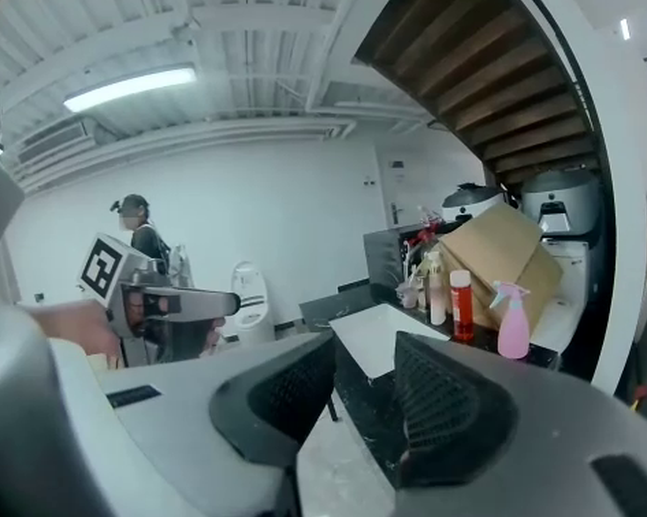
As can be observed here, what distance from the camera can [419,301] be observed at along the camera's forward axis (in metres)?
0.792

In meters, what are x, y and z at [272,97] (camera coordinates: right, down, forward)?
(-0.700, -1.892, 2.067)

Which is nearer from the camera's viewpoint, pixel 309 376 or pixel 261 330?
pixel 309 376

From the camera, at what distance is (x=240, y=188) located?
8.163 ft

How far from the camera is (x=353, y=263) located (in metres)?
2.978

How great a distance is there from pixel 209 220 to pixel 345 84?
2.295 metres

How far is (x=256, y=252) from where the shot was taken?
2600mm

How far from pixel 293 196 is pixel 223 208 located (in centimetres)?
89.1

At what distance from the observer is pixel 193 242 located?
2403 mm

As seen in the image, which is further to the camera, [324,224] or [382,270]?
[324,224]

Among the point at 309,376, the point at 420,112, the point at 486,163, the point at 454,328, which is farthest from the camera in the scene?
the point at 420,112

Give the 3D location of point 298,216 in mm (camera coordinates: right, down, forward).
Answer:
(-333, -541, 2705)

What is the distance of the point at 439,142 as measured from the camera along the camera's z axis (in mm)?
3197

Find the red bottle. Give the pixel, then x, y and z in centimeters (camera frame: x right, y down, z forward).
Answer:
(461, 301), at (38.7, 13.6, 50.7)

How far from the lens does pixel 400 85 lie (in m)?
1.448

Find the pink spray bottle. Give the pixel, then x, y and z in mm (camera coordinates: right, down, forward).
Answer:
[513, 322], at (462, 181, 379)

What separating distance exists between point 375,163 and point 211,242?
8.493ft

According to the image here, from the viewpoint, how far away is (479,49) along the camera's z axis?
2.441ft

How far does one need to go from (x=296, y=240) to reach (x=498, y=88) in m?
2.792
